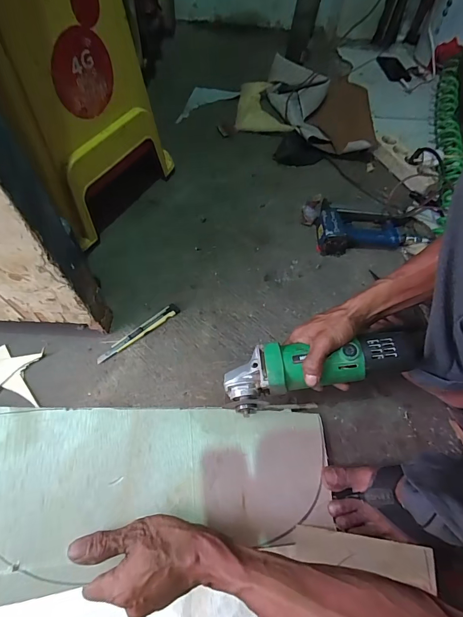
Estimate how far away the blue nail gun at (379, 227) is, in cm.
73.4
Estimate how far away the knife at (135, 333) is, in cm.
59.3
